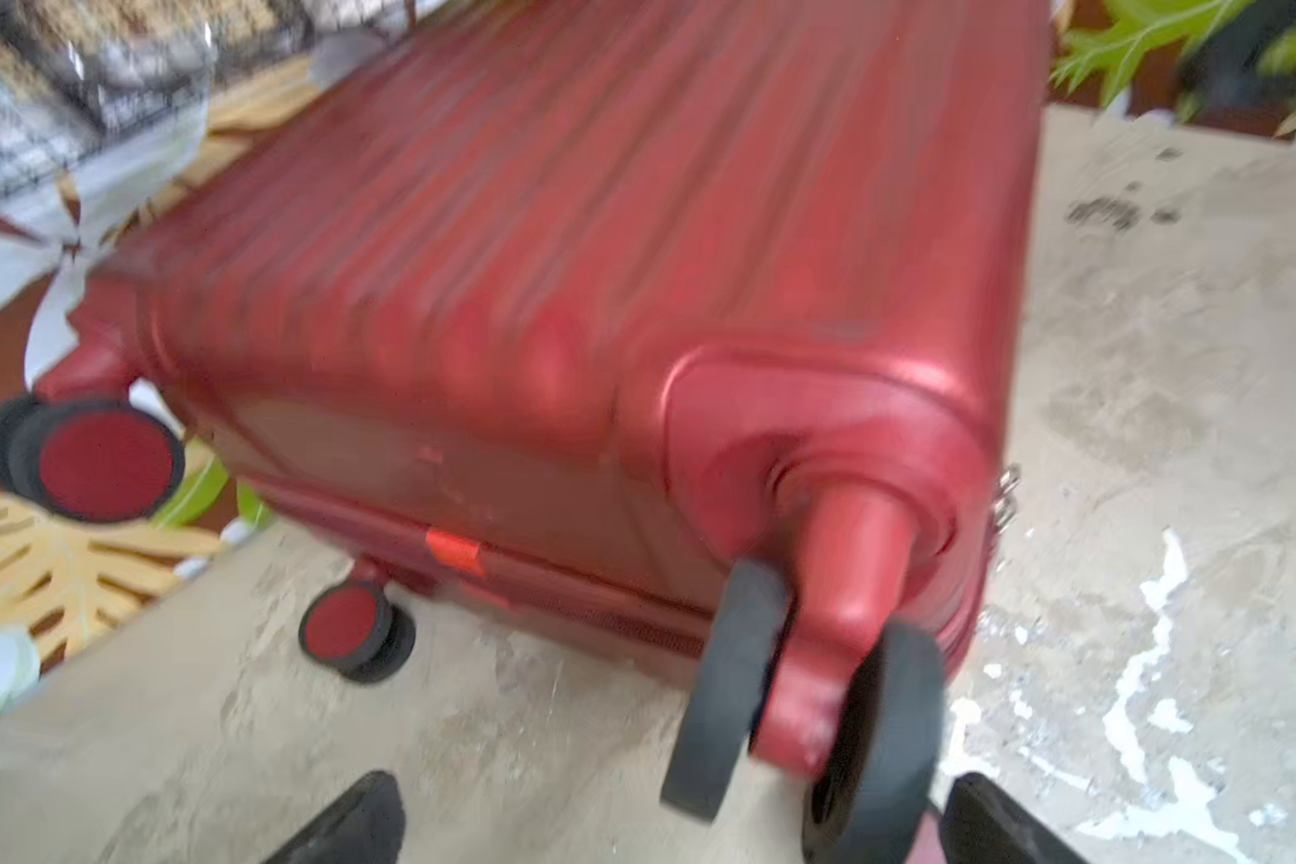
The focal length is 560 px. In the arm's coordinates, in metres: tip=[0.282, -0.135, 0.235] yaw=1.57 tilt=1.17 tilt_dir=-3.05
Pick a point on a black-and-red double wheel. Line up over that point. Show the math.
Black-and-red double wheel: pixel (872, 749)
Spot straight below the gripper: (695, 831)
Error right in the image ≈ 0.035 m
Error up in the image ≈ 0.007 m
Image right, in the arm's axes = (cos(yaw), sin(yaw)) = (cos(1.57), sin(1.57)) = (0.001, 1.000)
Image up, in the arm's axes = (-sin(yaw), cos(yaw)) = (-1.000, 0.001)
Move = error right · image right + error up · image up = 0.035 · (0.001, 1.000) + 0.007 · (-1.000, 0.001) = (-0.007, 0.035) m
New position = tip + move = (0.282, -0.135) + (-0.007, 0.035) = (0.275, -0.100) m
Distance to move = √((-0.007)² + 0.035²) = 0.036 m
Already lined up (within 0.02 m)? 0.036 ≥ 0.02, so no
